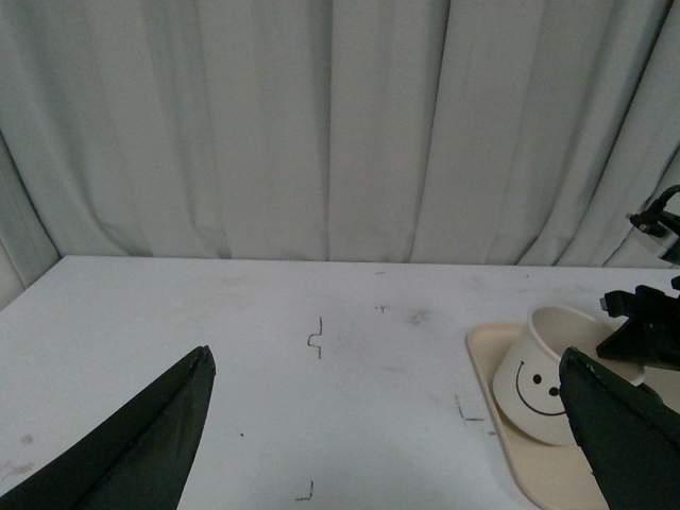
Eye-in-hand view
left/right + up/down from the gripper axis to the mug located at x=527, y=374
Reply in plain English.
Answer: In the end effector's frame, pointing the fingers straight at the mug located at x=527, y=374 calls for a shift of 15.1 centimetres to the right and 19.4 centimetres down.
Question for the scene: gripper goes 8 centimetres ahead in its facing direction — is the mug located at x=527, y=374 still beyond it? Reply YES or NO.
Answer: YES
